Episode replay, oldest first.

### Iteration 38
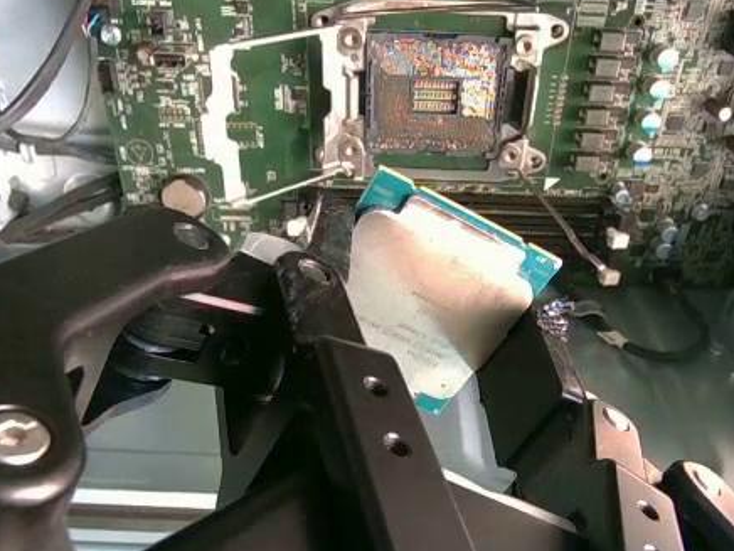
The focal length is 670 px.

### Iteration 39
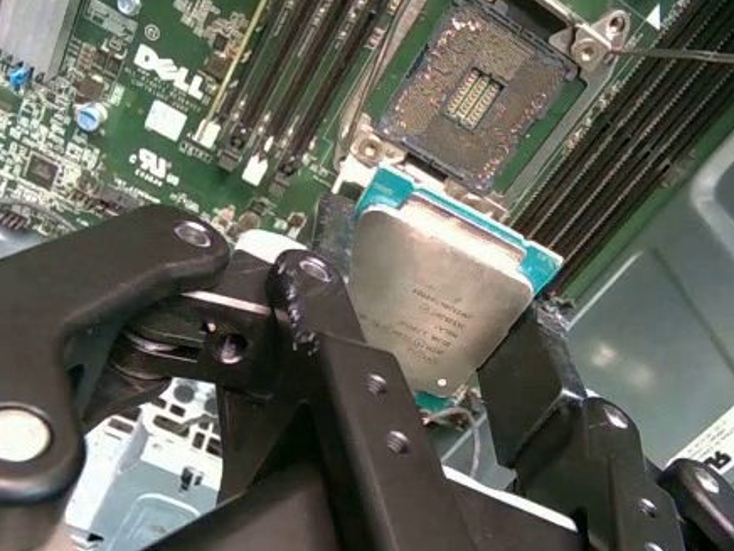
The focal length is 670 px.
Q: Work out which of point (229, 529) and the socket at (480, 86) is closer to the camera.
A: Point (229, 529)
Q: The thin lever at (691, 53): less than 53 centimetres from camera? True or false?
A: True
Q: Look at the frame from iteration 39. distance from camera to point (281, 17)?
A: Approx. 23.8 centimetres
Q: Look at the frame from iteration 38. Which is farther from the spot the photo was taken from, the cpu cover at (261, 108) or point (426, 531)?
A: The cpu cover at (261, 108)
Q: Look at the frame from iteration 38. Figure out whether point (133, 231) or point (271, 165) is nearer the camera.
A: Point (133, 231)
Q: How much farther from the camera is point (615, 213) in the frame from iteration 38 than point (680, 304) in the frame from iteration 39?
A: 6.8 centimetres
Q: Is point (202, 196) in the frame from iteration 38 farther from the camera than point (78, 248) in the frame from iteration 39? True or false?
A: True
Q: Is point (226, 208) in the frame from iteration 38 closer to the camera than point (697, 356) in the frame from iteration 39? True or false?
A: False
